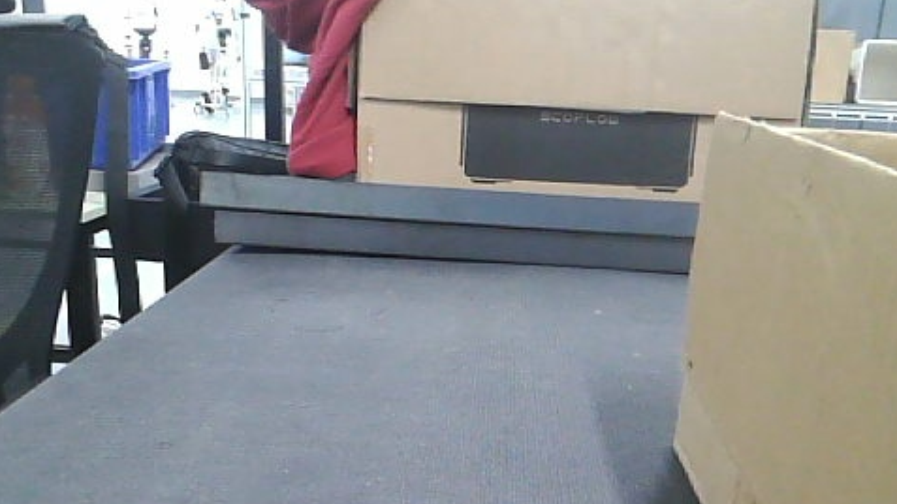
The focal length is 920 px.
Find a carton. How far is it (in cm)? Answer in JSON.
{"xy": [580, 87], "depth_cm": 94.9}
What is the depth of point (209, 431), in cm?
55.9
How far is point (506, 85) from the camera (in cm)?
95.0
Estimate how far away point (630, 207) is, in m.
0.960
